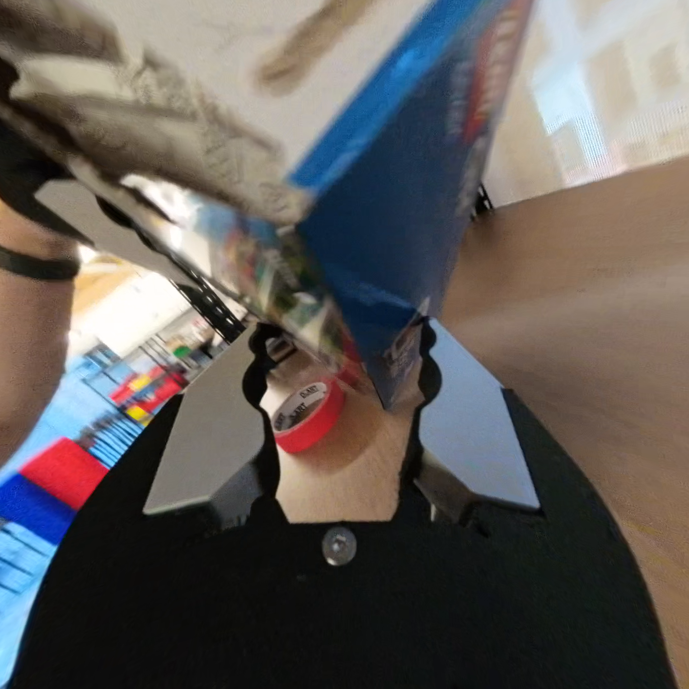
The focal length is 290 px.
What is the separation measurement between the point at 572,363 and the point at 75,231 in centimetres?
33.8

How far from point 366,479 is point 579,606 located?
7.45 inches

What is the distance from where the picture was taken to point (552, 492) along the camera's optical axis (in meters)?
0.062

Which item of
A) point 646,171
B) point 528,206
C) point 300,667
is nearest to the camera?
point 300,667

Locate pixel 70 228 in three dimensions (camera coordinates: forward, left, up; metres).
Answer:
(0.184, 0.174, 0.073)

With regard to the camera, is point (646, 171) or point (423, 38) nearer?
point (423, 38)

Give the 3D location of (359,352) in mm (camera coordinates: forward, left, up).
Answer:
(98, -5, -3)

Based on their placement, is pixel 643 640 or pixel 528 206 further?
pixel 528 206

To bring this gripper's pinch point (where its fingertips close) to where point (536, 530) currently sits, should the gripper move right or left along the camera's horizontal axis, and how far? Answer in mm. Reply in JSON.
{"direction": "right", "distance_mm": 39}

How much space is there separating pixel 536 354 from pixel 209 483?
239mm

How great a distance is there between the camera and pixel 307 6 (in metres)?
0.044

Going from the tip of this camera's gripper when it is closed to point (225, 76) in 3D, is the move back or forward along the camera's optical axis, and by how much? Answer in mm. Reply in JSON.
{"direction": "back", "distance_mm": 108}

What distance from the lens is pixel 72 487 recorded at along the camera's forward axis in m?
4.507

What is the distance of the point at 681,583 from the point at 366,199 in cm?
16.6

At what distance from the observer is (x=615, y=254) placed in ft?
0.852

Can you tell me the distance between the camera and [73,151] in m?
0.090

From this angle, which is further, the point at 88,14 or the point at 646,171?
the point at 646,171

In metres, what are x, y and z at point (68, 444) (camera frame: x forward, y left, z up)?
(4.738, 4.532, -1.632)

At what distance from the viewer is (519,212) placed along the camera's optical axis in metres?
0.491

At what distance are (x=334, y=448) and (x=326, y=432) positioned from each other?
31 mm

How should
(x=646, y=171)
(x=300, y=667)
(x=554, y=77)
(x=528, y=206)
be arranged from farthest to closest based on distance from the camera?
(x=528, y=206), (x=554, y=77), (x=646, y=171), (x=300, y=667)

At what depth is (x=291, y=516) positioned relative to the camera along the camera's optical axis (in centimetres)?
24.0

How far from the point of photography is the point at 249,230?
0.201 ft

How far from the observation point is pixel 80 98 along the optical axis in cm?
6.4

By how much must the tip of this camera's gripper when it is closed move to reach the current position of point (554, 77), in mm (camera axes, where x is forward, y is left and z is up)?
(225, -277, 336)

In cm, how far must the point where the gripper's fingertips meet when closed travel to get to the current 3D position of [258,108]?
11.1

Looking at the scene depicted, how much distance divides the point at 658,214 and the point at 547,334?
175mm
